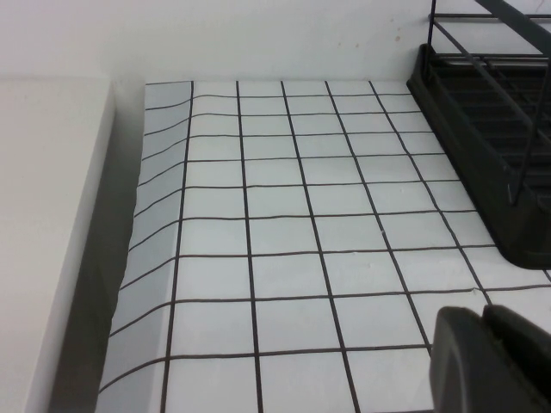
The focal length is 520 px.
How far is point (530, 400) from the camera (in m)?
0.077
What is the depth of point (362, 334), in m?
0.281
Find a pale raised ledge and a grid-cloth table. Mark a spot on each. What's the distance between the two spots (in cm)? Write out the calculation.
Pale raised ledge: pixel (43, 240), depth: about 32.2 cm
Grid-cloth table: pixel (284, 233), depth: about 33.7 cm
Offset across the image: about 14.7 cm
Depth offset = 33.7 - 32.2 = 1.5 cm
Straight-line distance = sqrt(offset across the image^2 + depth offset^2) = sqrt(14.7^2 + 1.5^2) = 14.8 cm
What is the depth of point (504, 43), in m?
0.496
